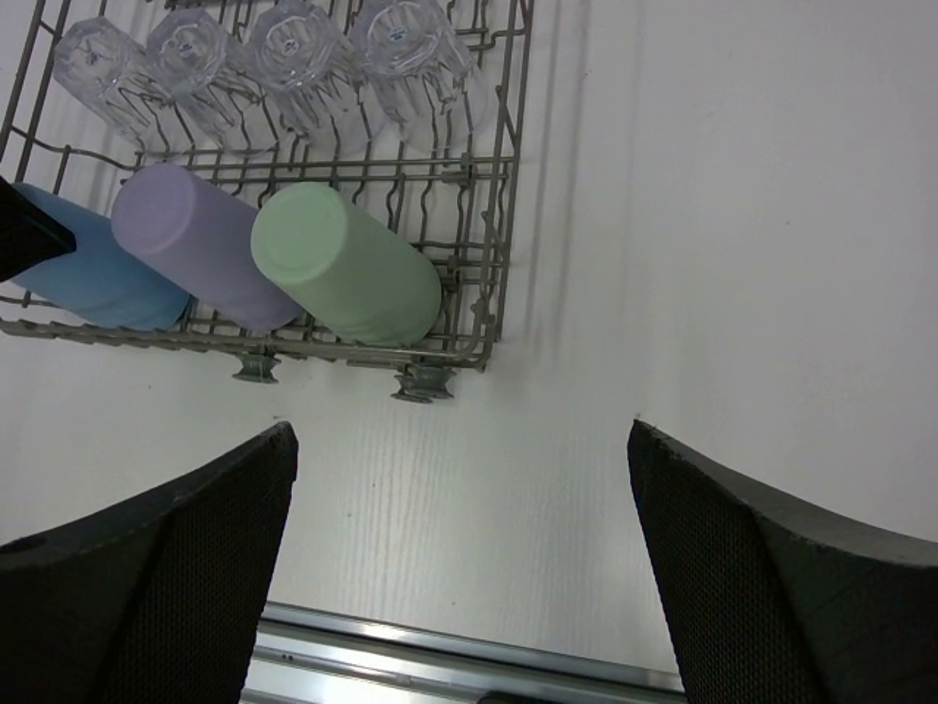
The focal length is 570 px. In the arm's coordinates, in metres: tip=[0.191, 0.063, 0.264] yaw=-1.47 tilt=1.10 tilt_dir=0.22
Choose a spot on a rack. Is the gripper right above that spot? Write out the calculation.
Rack: pixel (447, 201)
Where the gripper would land: (552, 461)
Offset right in the picture ≈ -0.072 m
Offset up in the picture ≈ 0.199 m
Picture right, in the arm's axes = (cos(yaw), sin(yaw)) = (cos(-1.47), sin(-1.47)) = (0.101, -0.995)
Picture up, in the arm's axes = (-sin(yaw), cos(yaw)) = (0.995, 0.101)
Move = offset right × picture right + offset up × picture up = -0.072 × (0.101, -0.995) + 0.199 × (0.995, 0.101) = (0.191, 0.092) m
Goal = tip + move = (0.191, 0.063) + (0.191, 0.092) = (0.382, 0.155) m
Distance to move = √(0.191² + 0.092²) = 0.212 m
Lined up (within 0.02 m)? 0.212 ≥ 0.02, so no
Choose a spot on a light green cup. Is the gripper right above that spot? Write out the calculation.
Light green cup: pixel (370, 286)
Where the gripper would land: (552, 461)
Offset right in the picture ≈ -0.092 m
Offset up in the picture ≈ 0.098 m
Picture right, in the arm's axes = (cos(yaw), sin(yaw)) = (cos(-1.47), sin(-1.47)) = (0.101, -0.995)
Picture up, in the arm's axes = (-sin(yaw), cos(yaw)) = (0.995, 0.101)
Move = offset right × picture right + offset up × picture up = -0.092 × (0.101, -0.995) + 0.098 × (0.995, 0.101) = (0.088, 0.101) m
Goal = tip + move = (0.191, 0.063) + (0.088, 0.101) = (0.279, 0.164) m
Distance to move = √(0.088² + 0.101²) = 0.134 m
Lined up (within 0.02 m)? 0.134 ≥ 0.02, so no
